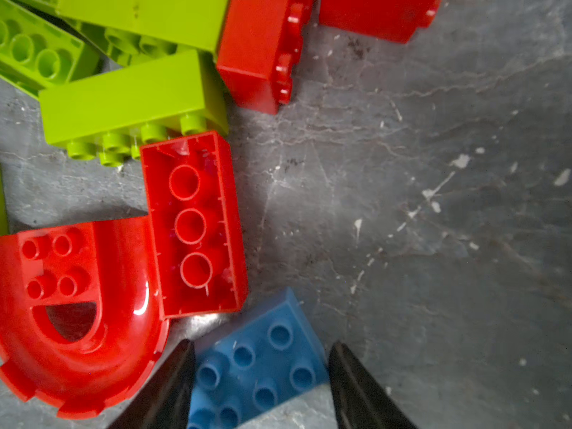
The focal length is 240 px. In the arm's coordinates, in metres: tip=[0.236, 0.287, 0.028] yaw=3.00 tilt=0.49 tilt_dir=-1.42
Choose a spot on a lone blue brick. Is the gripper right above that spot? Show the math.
Lone blue brick: pixel (257, 367)
Going straight down, the gripper lands at: (262, 351)
Error right in the image ≈ -0.001 m
Error up in the image ≈ -0.004 m
Image right, in the arm's axes = (cos(yaw), sin(yaw)) = (cos(3.00), sin(3.00)) = (-0.990, 0.141)
Image up, in the arm's axes = (-sin(yaw), cos(yaw)) = (-0.141, -0.990)
Move = error right × image right + error up × image up = -0.001 × (-0.990, 0.141) + (-0.004) × (-0.141, -0.990) = (0.002, 0.004) m
New position = tip + move = (0.236, 0.287) + (0.002, 0.004) = (0.238, 0.291) m
Length of the move = √(0.002² + 0.004²) = 0.004 m
Lined up (within 0.02 m)? 0.004 < 0.02, so yes
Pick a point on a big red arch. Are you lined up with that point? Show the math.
Big red arch: pixel (82, 371)
Going straight down, the gripper lands at: (262, 351)
Error right in the image ≈ -0.085 m
Error up in the image ≈ -0.018 m
Image right, in the arm's axes = (cos(yaw), sin(yaw)) = (cos(3.00), sin(3.00)) = (-0.990, 0.141)
Image up, in the arm's axes = (-sin(yaw), cos(yaw)) = (-0.141, -0.990)
Move = error right × image right + error up × image up = -0.085 × (-0.990, 0.141) + (-0.018) × (-0.141, -0.990) = (0.087, 0.006) m
New position = tip + move = (0.236, 0.287) + (0.087, 0.006) = (0.323, 0.293) m
Length of the move = √(0.087² + 0.006²) = 0.087 m
Lined up (within 0.02 m)? 0.087 ≥ 0.02, so no
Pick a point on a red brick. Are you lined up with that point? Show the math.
Red brick: pixel (194, 226)
Going straight down, the gripper lands at: (262, 351)
Error right in the image ≈ -0.027 m
Error up in the image ≈ 0.046 m
Image right, in the arm's axes = (cos(yaw), sin(yaw)) = (cos(3.00), sin(3.00)) = (-0.990, 0.141)
Image up, in the arm's axes = (-sin(yaw), cos(yaw)) = (-0.141, -0.990)
Move = error right × image right + error up × image up = -0.027 × (-0.990, 0.141) + 0.046 × (-0.141, -0.990) = (0.020, -0.049) m
New position = tip + move = (0.236, 0.287) + (0.020, -0.049) = (0.256, 0.238) m
Length of the move = √(0.020² + (-0.049)²) = 0.053 m
Lined up (within 0.02 m)? 0.053 ≥ 0.02, so no
